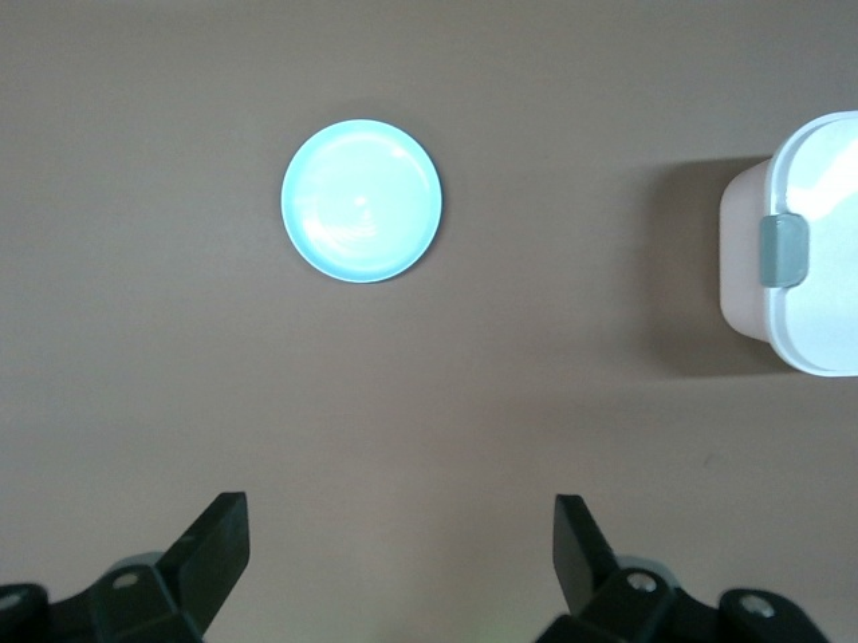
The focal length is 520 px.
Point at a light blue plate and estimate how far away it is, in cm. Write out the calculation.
Position in the image: (362, 186)
Endpoints: (304, 144), (418, 258)
Apparent span = √((418 − 304)² + (258 − 144)²) = 161 px
Actual span ≈ 18.5 cm
Distance from the camera = focal length × actual span ÷ apparent span = 520 × 18.5 ÷ 161 = 59.8 cm
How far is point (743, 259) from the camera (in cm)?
53.9
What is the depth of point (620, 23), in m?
0.591
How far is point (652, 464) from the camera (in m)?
0.646
